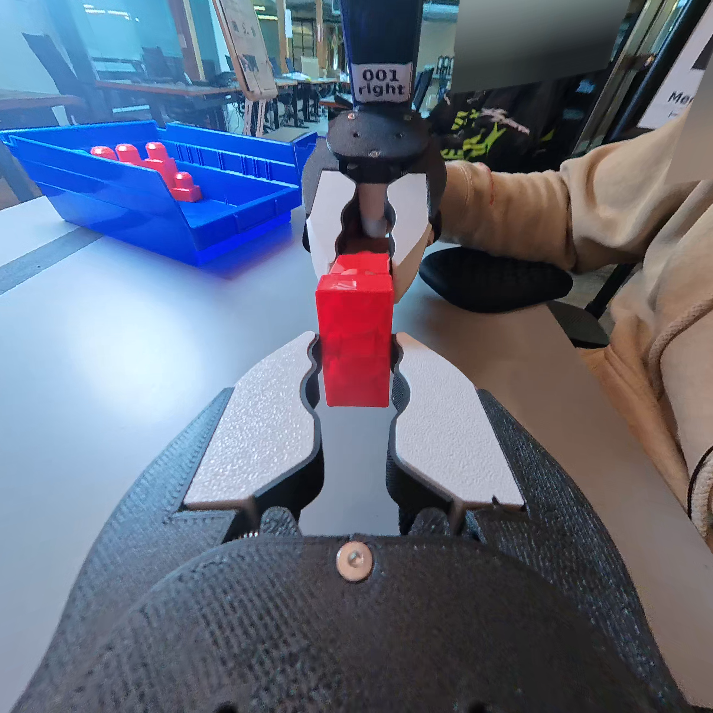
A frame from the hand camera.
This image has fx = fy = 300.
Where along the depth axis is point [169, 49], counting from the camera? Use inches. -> I'd say 155.9 in.
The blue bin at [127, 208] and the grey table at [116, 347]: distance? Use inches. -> About 7.5 in.
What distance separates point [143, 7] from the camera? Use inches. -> The depth is 148.5 in.
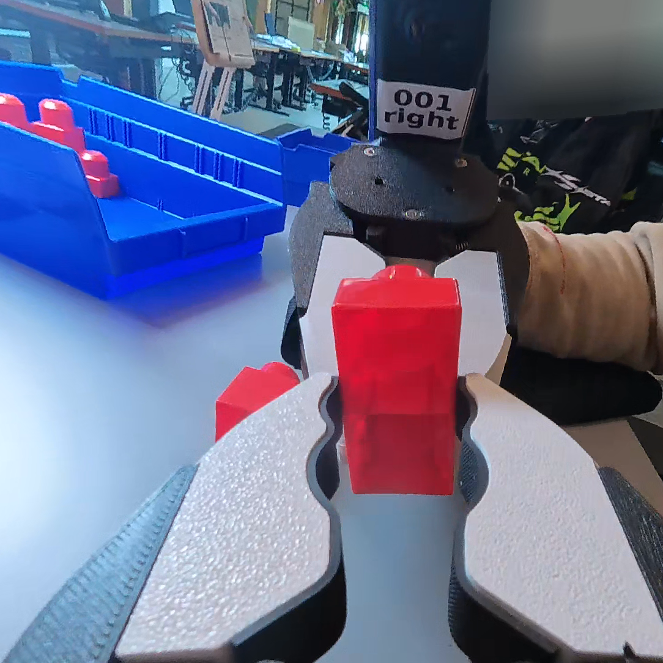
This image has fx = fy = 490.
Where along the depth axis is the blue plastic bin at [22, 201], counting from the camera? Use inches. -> I'd say 15.2 in.
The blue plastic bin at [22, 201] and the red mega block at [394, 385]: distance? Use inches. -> About 14.0 in.
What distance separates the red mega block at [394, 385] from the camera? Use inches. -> The depth is 4.9 in.
